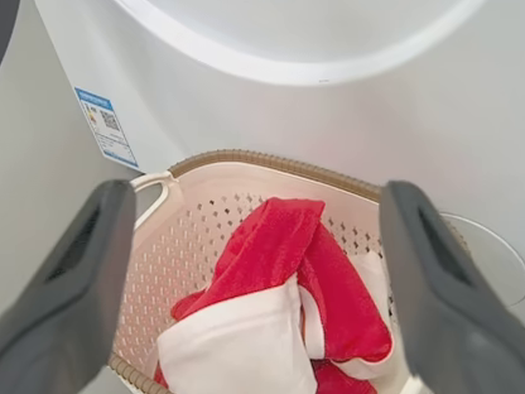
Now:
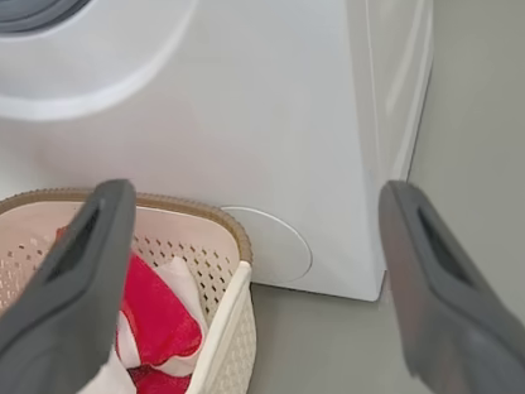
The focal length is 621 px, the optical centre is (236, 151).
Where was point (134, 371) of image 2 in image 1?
[316, 364]
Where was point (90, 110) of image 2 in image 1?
[321, 80]
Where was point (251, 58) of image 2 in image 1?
out of view
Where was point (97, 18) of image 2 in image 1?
out of view
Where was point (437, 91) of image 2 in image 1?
out of view
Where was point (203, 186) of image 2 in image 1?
[425, 185]
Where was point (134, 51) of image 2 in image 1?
[390, 26]
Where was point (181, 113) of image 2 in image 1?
[427, 103]
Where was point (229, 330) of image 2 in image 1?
hidden
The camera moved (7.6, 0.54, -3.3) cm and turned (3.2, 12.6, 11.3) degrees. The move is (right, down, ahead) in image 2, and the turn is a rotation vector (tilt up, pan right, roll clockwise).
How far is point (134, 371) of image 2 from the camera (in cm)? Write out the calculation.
Match in image 1: (316, 364)
Lens distortion: small
Without the rotation = (316, 364) rotated by (-3.2, -12.6, -11.3) degrees = (224, 394)
Shift in x = 224 - 134 = 90 px
Pixels from centre = 224 - 236 = -12 px
Depth = (focal length * move right - pixels from centre * move ahead) / shift = (621 * 7.6 - (-12) * (-3.3)) / 90 = (4719.6 - 39.6) / 90 = 4680 / 90 = 52.0 cm
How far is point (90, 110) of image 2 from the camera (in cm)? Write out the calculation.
Match in image 1: (321, 80)
Lens distortion: small
Without the rotation = (321, 80) rotated by (-3.2, -12.6, -11.3) degrees = (173, 113)
Shift in x = 173 - 90 = 83 px
Pixels from centre = 173 - 236 = -63 px
Depth = (focal length * move right - pixels from centre * move ahead) / shift = (621 * 7.6 - (-63) * (-3.3)) / 83 = (4719.6 - 207.9) / 83 = 4511.7 / 83 = 54.4 cm
